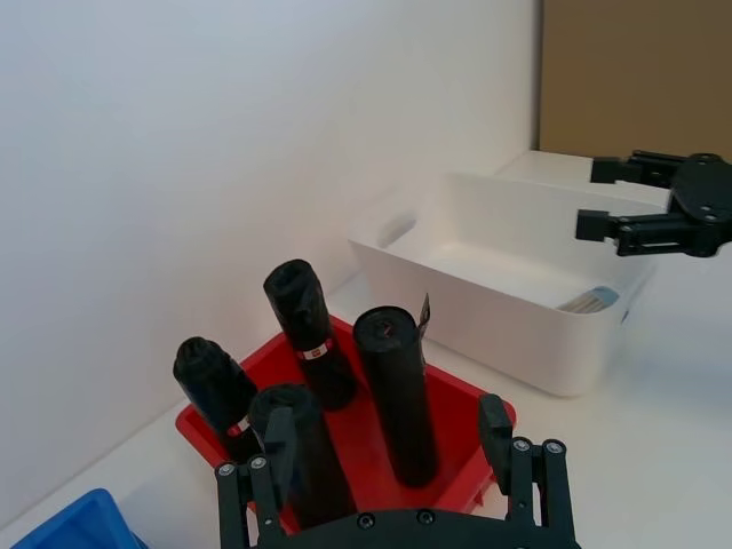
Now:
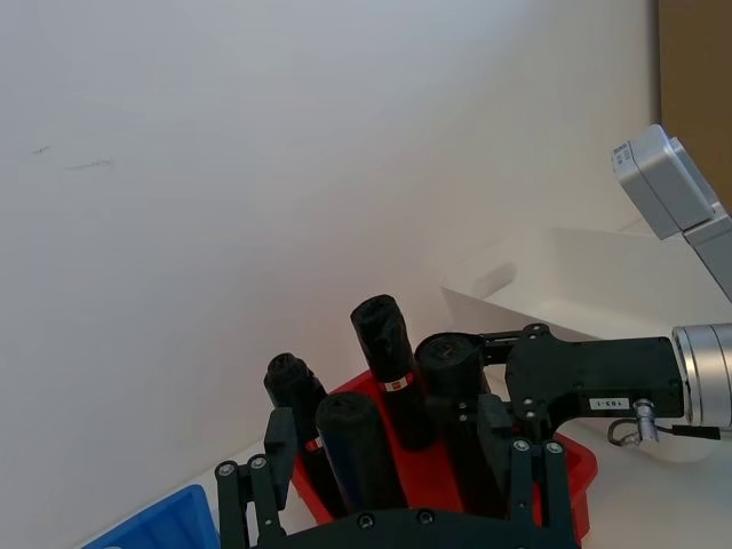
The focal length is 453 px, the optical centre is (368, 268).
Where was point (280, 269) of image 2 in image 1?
[169, 230]
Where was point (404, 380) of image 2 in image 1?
[323, 346]
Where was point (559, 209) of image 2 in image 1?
[453, 150]
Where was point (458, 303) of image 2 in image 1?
[367, 257]
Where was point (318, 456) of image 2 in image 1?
[241, 440]
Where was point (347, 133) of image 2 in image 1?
[237, 66]
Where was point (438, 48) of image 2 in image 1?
out of view
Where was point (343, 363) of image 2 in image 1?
[247, 323]
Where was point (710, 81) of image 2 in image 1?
[586, 27]
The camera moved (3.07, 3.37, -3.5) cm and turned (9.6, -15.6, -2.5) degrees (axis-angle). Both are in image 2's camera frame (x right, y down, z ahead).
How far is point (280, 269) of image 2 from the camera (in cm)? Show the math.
Match in image 1: (169, 230)
Lens distortion: small
Without the rotation = (169, 230) rotated by (-9.6, 15.6, 2.5) degrees = (304, 301)
Shift in y = 301 - 269 = 32 px
Pixels from centre = 301 - 268 = 33 px
Depth = (focal length * move down - pixels from centre * move ahead) / shift = (453 * 3.37 - 33 * (-3.5)) / 32 = (1526.61 - (-115.5)) / 32 = 1642.11 / 32 = 51.3 cm
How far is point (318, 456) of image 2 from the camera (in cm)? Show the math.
Match in image 1: (241, 440)
Lens distortion: small
Without the rotation = (241, 440) rotated by (-9.6, 15.6, 2.5) degrees = (354, 521)
Shift in y = 521 - 456 = 65 px
Pixels from centre = 521 - 268 = 253 px
Depth = (focal length * move down - pixels from centre * move ahead) / shift = (453 * 3.37 - 253 * (-3.5)) / 65 = (1526.61 - (-885.5)) / 65 = 2412.11 / 65 = 37.1 cm
